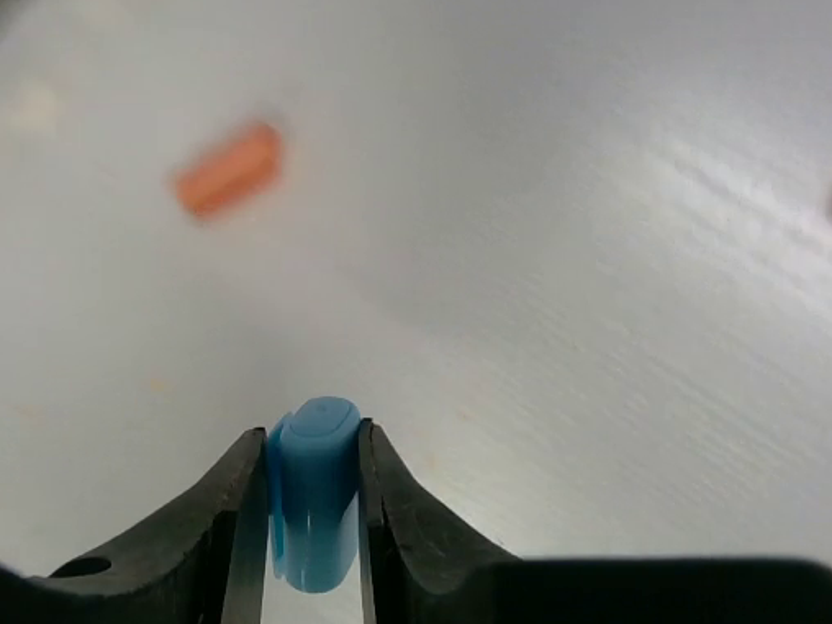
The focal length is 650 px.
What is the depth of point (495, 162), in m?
0.218
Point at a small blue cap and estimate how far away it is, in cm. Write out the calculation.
Location: (315, 508)
Edge pixels: (308, 592), (313, 398)
Apparent span = √((313 - 308)² + (592 - 398)²) = 194 px
Real span ≈ 4.4 cm
Distance from the camera = focal length × real span / apparent span = 650 × 4.4 / 194 = 14.7 cm
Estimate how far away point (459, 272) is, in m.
0.227
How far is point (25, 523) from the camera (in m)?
0.295
